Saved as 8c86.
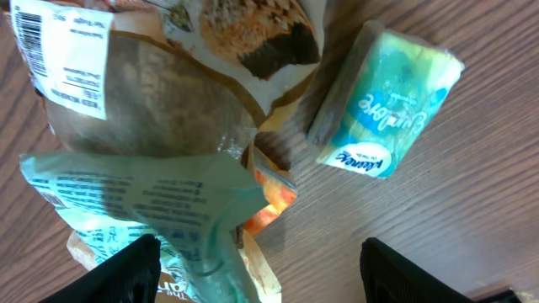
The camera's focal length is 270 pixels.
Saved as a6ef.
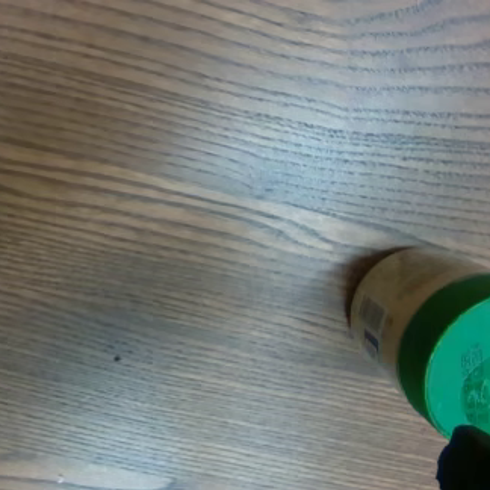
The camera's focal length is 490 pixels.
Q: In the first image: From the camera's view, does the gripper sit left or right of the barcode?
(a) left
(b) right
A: b
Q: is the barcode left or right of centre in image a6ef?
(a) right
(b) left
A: a
